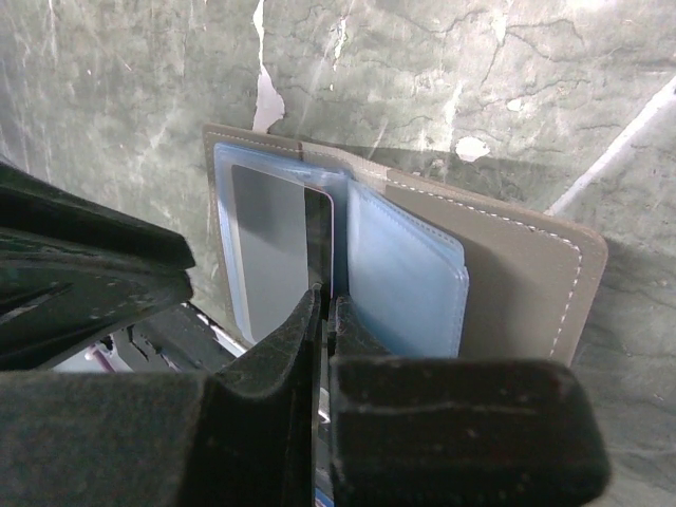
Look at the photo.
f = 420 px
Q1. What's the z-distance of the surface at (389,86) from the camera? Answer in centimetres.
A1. 11.9

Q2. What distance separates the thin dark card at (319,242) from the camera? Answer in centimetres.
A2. 14.2

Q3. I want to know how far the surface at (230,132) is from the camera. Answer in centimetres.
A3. 17.2

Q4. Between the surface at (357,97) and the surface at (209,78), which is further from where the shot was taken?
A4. surface at (209,78)

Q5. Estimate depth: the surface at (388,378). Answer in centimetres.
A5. 3.3

